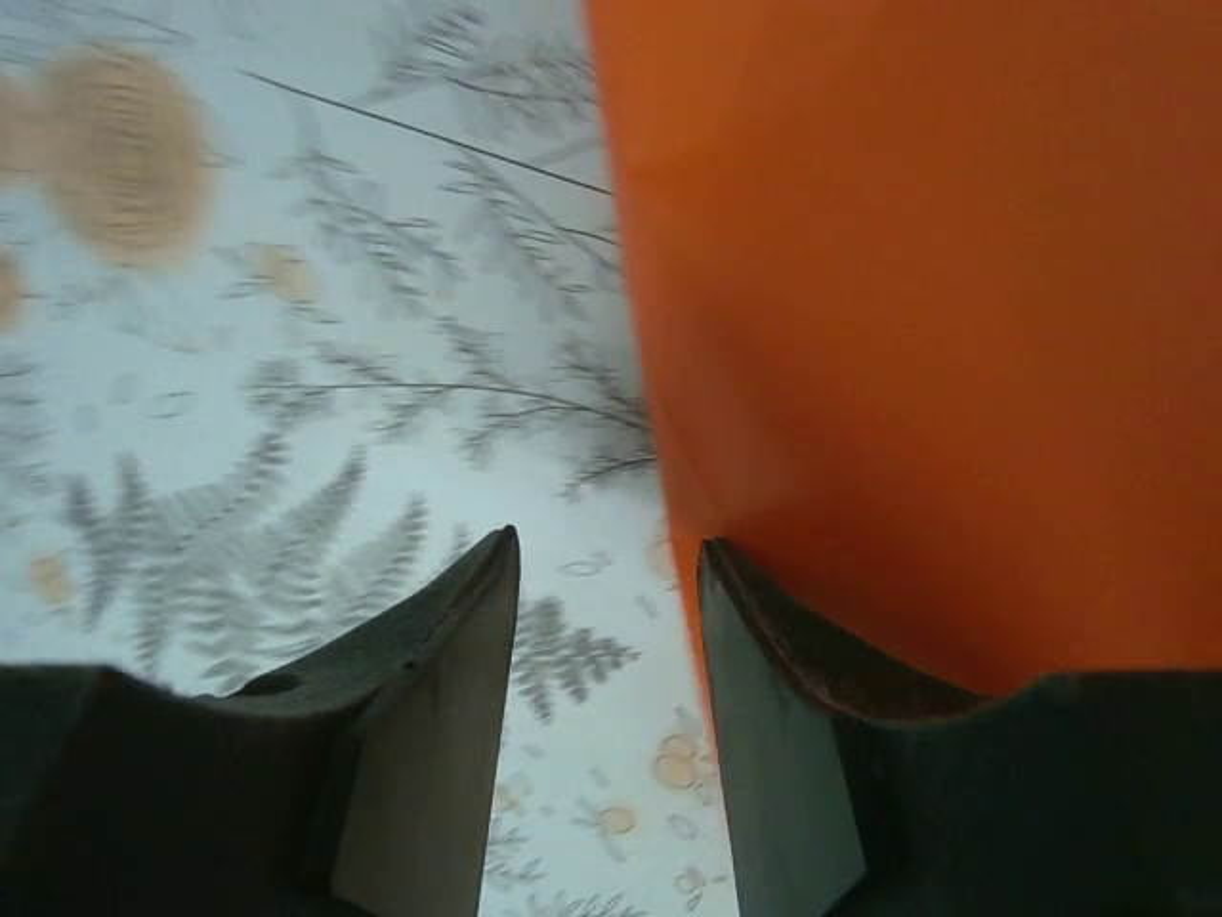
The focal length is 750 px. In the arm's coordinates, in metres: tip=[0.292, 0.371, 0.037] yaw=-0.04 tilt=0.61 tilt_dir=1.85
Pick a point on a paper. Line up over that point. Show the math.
Paper: pixel (917, 287)
Going straight down, the gripper lands at: (629, 511)
Gap right in the picture ≈ 0.055 m
Gap up in the picture ≈ 0.051 m
Picture right, in the arm's axes = (cos(yaw), sin(yaw)) = (cos(-0.04), sin(-0.04)) = (0.999, -0.040)
Picture up, in the arm's axes = (-sin(yaw), cos(yaw)) = (0.040, 0.999)
Move = gap right × picture right + gap up × picture up = 0.055 × (0.999, -0.040) + 0.051 × (0.040, 0.999) = (0.057, 0.049) m
New position = tip + move = (0.292, 0.371) + (0.057, 0.049) = (0.349, 0.420) m
Distance to move = √(0.057² + 0.049²) = 0.075 m
Lined up already (within 0.02 m)? 0.075 ≥ 0.02, so no
